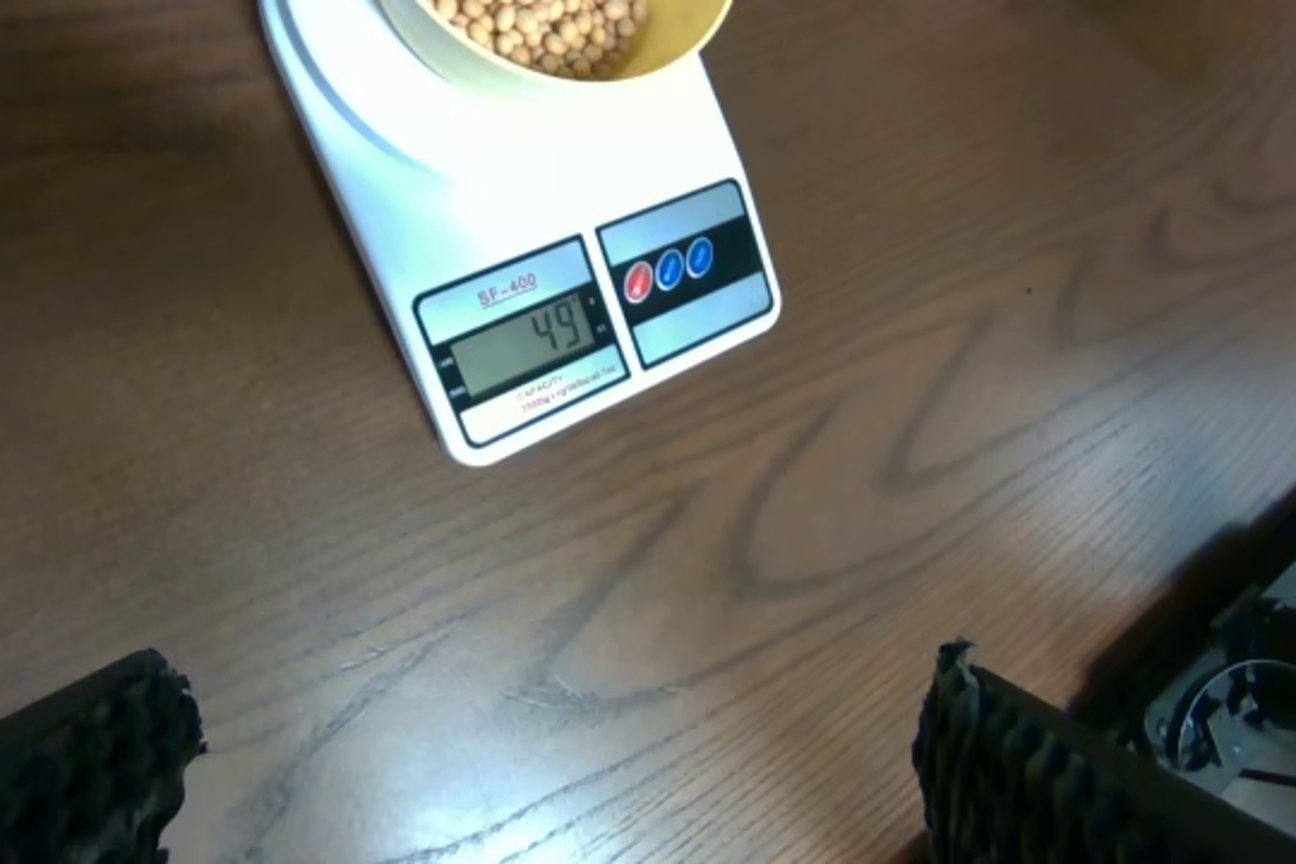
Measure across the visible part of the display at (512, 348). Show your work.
True size ≈ 5.0 cm
Endpoints: (461, 370), (587, 316)
Size in pixels = sqrt((587 - 461)^2 + (370 - 316)^2) = 137 px
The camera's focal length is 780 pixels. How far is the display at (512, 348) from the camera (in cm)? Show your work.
Distance from the camera = focal length * true size / size in pixels = 780 * 5.0 / 137 = 28.5 cm
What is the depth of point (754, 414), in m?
0.33
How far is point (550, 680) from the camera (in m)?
0.29
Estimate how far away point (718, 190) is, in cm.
30.3
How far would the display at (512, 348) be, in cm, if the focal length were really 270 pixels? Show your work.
Distance from the camera = focal length * true size / size in pixels = 270 * 5.0 / 137 = 9.9 cm
